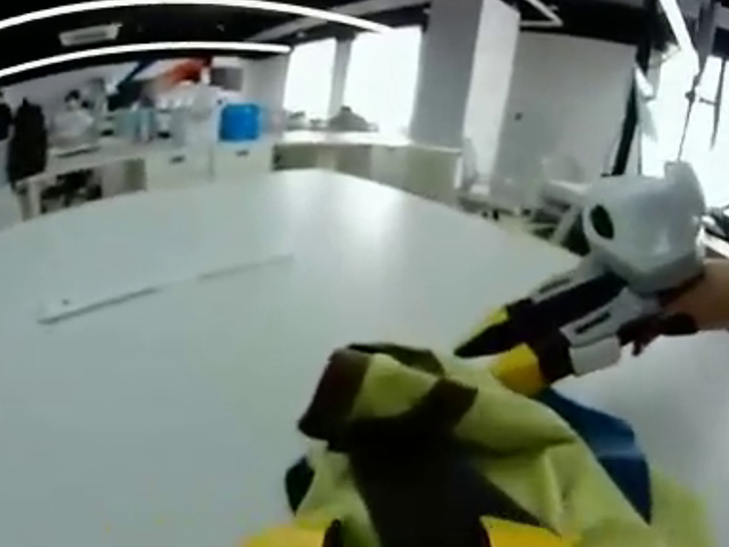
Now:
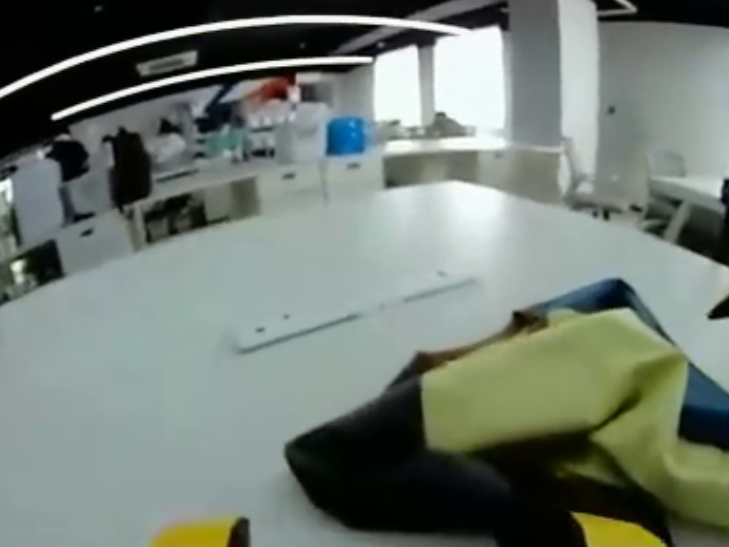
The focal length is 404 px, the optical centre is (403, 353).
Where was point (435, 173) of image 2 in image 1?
[326, 164]
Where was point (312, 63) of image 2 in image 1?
[229, 47]
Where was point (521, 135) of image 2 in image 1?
[422, 134]
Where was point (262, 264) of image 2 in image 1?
[101, 241]
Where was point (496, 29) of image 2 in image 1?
[416, 29]
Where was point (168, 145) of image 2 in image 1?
[75, 120]
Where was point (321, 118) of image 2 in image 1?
[216, 104]
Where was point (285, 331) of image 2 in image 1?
[86, 303]
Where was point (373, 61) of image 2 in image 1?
[290, 51]
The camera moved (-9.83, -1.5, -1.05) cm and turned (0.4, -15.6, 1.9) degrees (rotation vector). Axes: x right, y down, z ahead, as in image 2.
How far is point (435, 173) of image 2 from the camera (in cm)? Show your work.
Match in image 1: (326, 164)
Lens distortion: too large to triangulate
Estimated depth ~ 287.2 cm
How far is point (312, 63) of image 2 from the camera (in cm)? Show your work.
Match in image 1: (229, 47)
Lens distortion: too large to triangulate
Estimated depth ~ 488.0 cm
